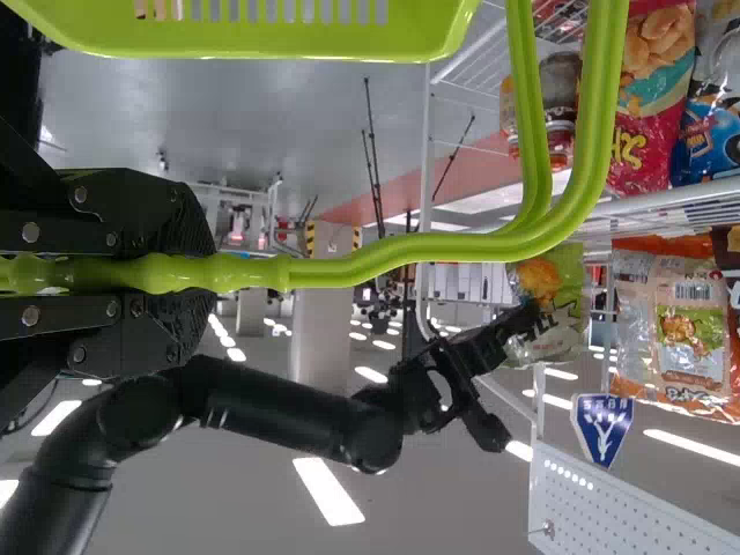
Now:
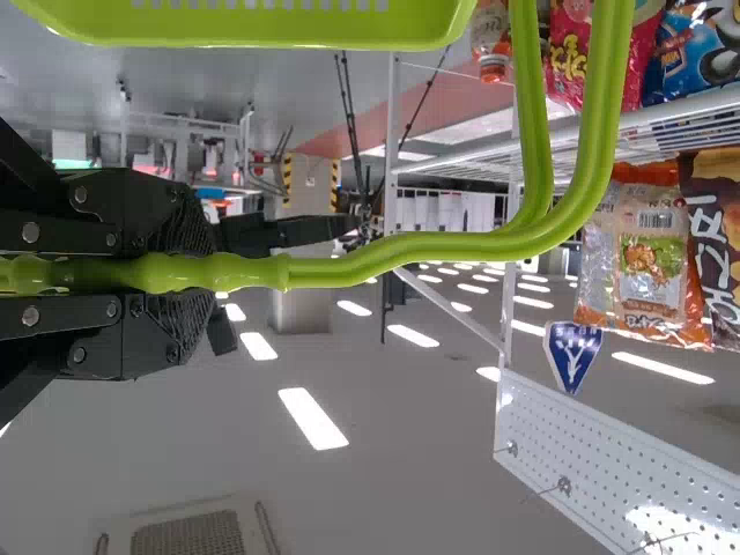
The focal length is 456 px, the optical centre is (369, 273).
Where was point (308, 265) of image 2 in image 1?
moved
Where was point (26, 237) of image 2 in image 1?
on the gripper
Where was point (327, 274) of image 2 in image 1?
moved
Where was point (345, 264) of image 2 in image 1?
moved
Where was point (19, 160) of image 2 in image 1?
on the gripper
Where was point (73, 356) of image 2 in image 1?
on the gripper
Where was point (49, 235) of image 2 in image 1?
on the gripper
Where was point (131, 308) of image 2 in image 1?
on the gripper
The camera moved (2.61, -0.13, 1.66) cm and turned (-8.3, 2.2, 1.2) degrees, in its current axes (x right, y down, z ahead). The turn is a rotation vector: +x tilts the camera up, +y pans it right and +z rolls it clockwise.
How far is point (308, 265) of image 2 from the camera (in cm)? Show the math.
Match in image 1: it moved, so can't triangulate
Estimated depth ≈ 15.3 cm
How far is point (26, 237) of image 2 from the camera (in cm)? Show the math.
Match in image 1: it moves with the camera, so can't triangulate
Estimated depth ≈ 10.8 cm
